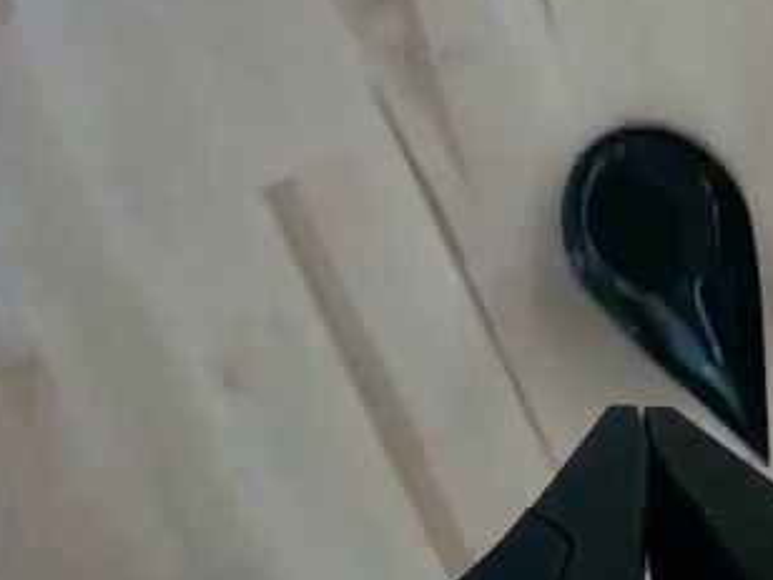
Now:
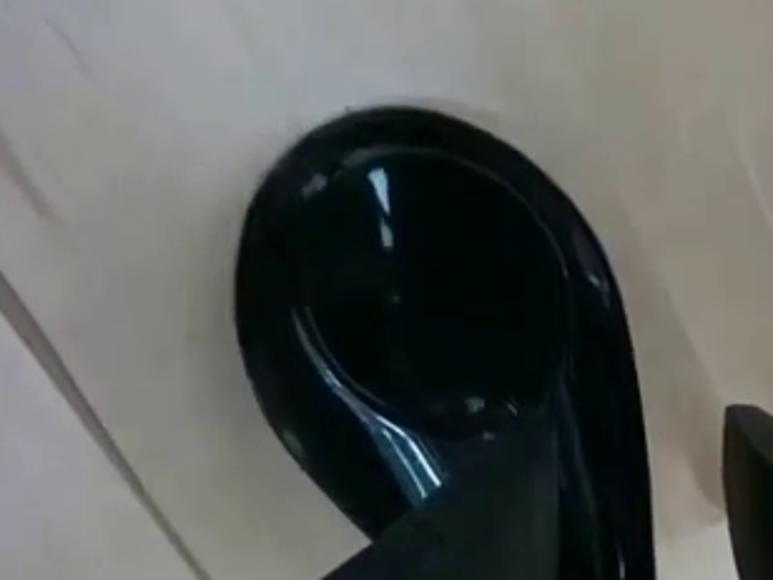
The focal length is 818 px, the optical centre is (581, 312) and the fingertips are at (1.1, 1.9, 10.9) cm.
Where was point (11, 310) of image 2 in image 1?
[443, 225]
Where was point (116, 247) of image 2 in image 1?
[501, 194]
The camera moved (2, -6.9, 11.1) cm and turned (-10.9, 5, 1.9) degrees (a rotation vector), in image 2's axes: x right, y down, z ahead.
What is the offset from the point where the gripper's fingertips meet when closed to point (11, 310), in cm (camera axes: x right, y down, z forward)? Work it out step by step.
Match in image 1: (443, 225)
Lens distortion: small
Without the rotation = (443, 225) rotated by (10.9, -5, -1.9) degrees = (355, 65)
Parallax in x = 355 - 11 = 344 px
Pixels from centre = 355 - 581 = -226 px
Depth = (focal length * move right - pixels from centre * move ahead) / parallax = (818 * 2 - (-226) * 11.1) / 344 = (1636 - (-2508.6)) / 344 = 4144.6 / 344 = 12.0 cm
Right of the camera = (x - centre x) * depth / focal length = (11 - 581) * 12.0 / 818 = -8.4 cm
Down from the camera = (y - centre y) * depth / focal length = (310 - 312) * 12.0 / 818 = 0.0 cm
From the fingertips = (right, down, depth) - fingertips = (-8.4, 0.0, 12.0) - (1.1, 1.9, 10.9) = (-9.5, -1.9, 1.1) cm
Would closing now pinch that exact spot? no
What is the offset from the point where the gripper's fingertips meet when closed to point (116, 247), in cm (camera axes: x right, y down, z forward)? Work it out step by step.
Match in image 1: (501, 194)
Lens distortion: small
Without the rotation = (501, 194) rotated by (10.9, -5, -1.9) degrees = (416, 30)
Parallax in x = 416 - 116 = 300 px
Pixels from centre = 416 - 581 = -165 px
Depth = (focal length * move right - pixels from centre * move ahead) / parallax = (818 * 2 - (-165) * 11.1) / 300 = (1636 - (-1831.5)) / 300 = 3467.5 / 300 = 11.6 cm
Right of the camera = (x - centre x) * depth / focal length = (116 - 581) * 11.6 / 818 = -6.6 cm
Down from the camera = (y - centre y) * depth / focal length = (247 - 312) * 11.6 / 818 = -0.9 cm
From the fingertips = (right, down, depth) - fingertips = (-6.6, -0.9, 11.6) - (1.1, 1.9, 10.9) = (-7.7, -2.8, 0.7) cm
Would closing now pinch that exact spot? no
